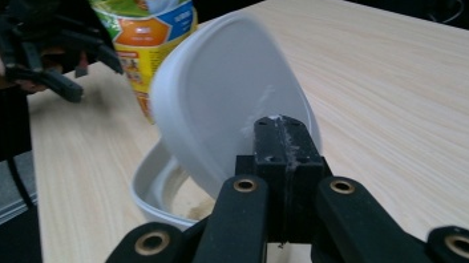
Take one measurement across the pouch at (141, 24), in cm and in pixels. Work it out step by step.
Physical span ~ 9.1 cm
Opposite edges: (111, 40), (192, 0)
Span in pixels = sqrt((192 - 111)**2 + (40 - 0)**2) = 90 px
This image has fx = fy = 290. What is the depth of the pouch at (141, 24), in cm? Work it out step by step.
Distance = focal length * physical span / span in pixels = 290 * 9.1 / 90 = 29.3 cm
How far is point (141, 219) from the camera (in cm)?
25.1
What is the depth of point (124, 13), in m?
0.271
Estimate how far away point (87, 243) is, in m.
0.241
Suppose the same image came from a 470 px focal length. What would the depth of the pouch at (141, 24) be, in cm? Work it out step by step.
Distance = focal length * physical span / span in pixels = 470 * 9.1 / 90 = 47.5 cm
